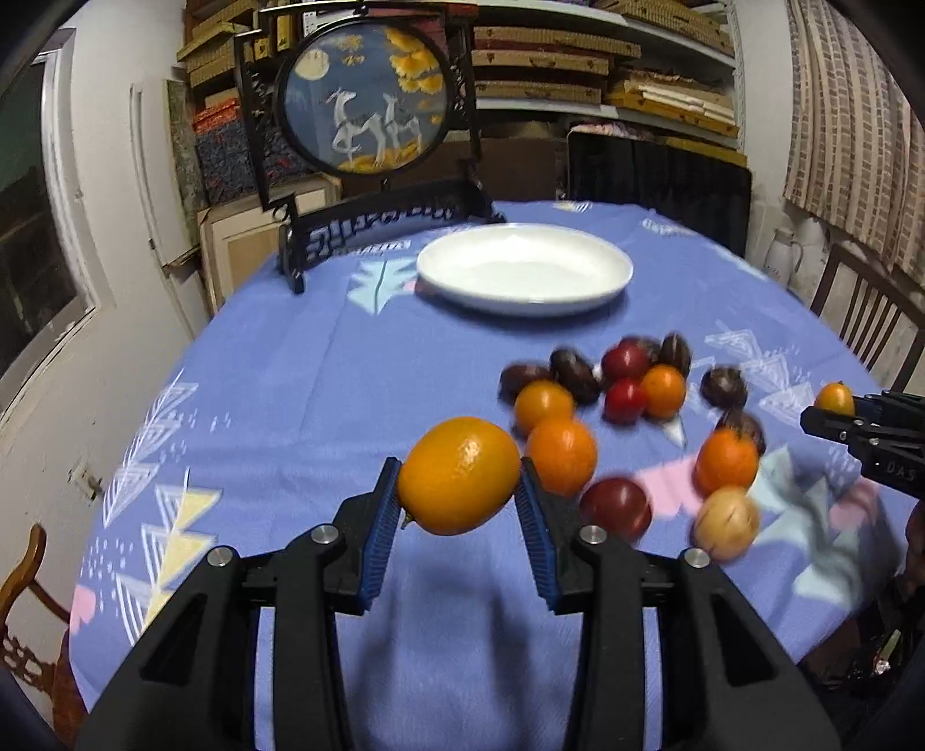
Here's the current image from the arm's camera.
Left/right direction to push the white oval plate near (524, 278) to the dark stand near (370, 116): left.
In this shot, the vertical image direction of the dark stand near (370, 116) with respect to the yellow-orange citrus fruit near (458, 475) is up.
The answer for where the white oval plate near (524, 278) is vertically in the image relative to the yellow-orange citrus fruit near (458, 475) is up.
